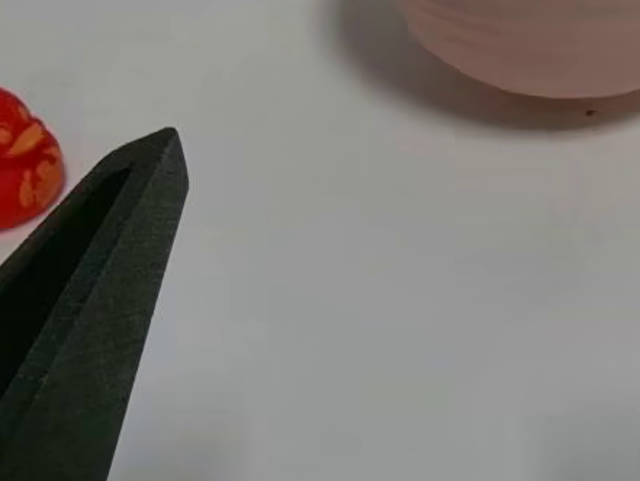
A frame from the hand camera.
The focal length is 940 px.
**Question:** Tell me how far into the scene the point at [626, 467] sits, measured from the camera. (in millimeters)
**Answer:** 232 mm

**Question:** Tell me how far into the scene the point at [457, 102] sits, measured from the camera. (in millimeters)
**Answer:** 336 mm

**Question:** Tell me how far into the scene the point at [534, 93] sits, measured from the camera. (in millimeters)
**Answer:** 300 mm

